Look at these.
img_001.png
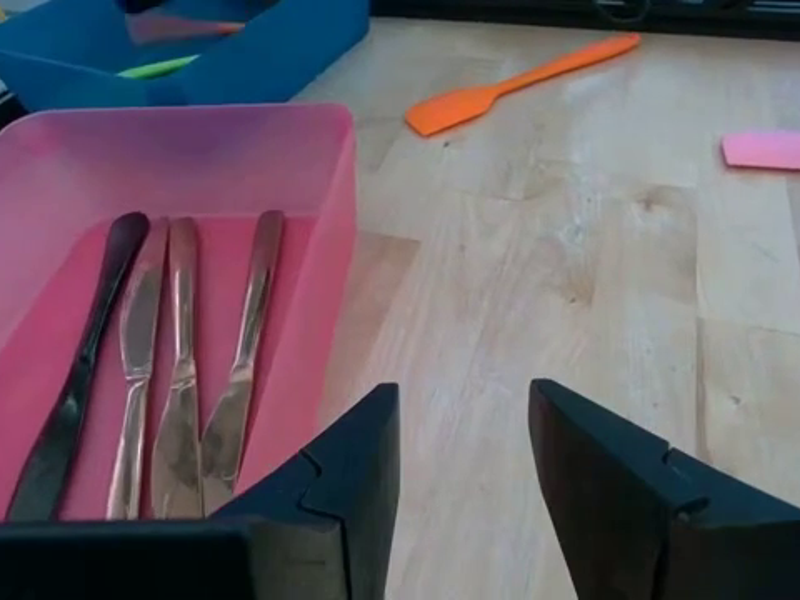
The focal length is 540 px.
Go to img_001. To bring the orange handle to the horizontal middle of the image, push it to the left.
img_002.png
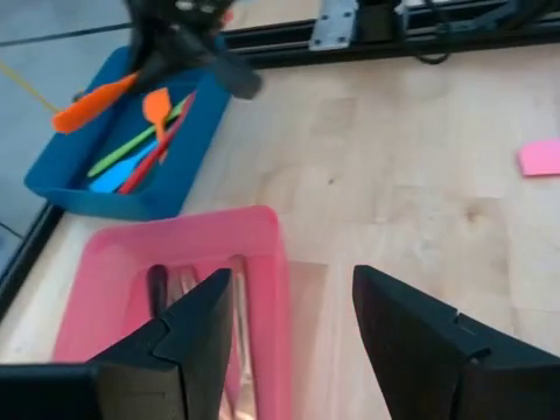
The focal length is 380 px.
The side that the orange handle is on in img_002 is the left.
